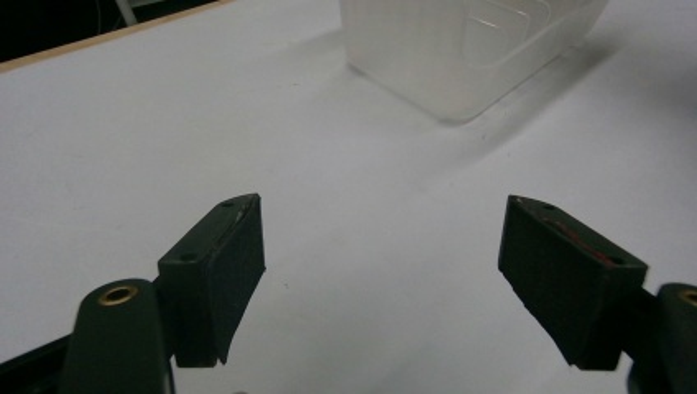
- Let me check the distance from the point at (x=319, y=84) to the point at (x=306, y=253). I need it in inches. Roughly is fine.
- 6 inches
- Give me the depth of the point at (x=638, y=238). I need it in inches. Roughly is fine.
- 8 inches
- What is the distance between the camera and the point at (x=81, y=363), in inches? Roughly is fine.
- 2 inches
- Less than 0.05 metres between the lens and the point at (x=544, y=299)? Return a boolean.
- false
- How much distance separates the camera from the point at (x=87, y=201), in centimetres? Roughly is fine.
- 22 centimetres
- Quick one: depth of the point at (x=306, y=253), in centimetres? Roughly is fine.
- 20 centimetres
